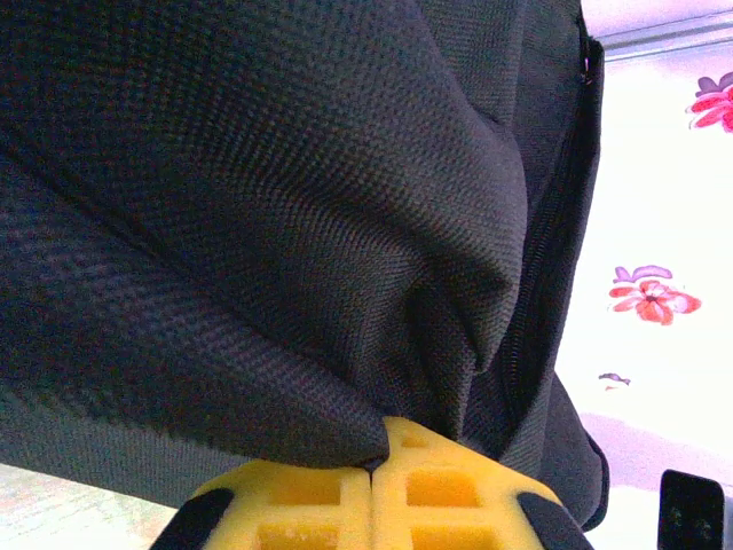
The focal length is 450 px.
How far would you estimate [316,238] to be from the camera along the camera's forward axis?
0.220ft

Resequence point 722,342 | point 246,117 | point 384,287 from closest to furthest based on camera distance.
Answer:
1. point 246,117
2. point 384,287
3. point 722,342

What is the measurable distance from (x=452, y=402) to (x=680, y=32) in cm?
75.9

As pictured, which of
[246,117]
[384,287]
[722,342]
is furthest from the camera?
[722,342]

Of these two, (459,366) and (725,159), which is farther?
(725,159)

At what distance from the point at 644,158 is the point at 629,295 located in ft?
0.657

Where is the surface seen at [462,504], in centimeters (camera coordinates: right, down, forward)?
(1.5, 3.5, 6.8)

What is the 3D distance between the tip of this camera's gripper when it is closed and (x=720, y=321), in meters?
0.695

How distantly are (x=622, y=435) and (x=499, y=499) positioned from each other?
0.730m

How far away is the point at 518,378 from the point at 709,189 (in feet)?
2.185

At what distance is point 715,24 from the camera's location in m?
0.593

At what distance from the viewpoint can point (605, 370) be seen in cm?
67.5

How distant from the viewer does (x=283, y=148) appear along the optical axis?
58mm

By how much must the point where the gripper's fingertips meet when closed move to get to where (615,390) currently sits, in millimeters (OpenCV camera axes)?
(371, 143, 572)

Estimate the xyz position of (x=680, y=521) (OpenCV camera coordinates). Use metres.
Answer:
(0.145, 0.114, 0.206)

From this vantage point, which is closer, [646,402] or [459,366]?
[459,366]

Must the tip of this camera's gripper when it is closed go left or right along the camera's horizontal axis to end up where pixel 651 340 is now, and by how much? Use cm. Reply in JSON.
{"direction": "right", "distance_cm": 41.0}

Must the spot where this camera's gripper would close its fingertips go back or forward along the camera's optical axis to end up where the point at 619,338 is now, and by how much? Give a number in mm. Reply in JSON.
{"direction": "forward", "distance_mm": 571}

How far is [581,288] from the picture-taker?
2.281ft

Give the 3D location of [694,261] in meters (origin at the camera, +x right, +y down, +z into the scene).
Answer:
(0.455, -0.018, 0.617)

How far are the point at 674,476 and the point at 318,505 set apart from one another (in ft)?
0.741

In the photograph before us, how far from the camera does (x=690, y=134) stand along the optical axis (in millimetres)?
621

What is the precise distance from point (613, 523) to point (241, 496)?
2.599ft

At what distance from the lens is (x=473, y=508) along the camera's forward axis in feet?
0.205

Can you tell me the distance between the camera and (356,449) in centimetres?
6.7

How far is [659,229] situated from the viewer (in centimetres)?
64.0

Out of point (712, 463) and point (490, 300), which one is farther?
point (712, 463)
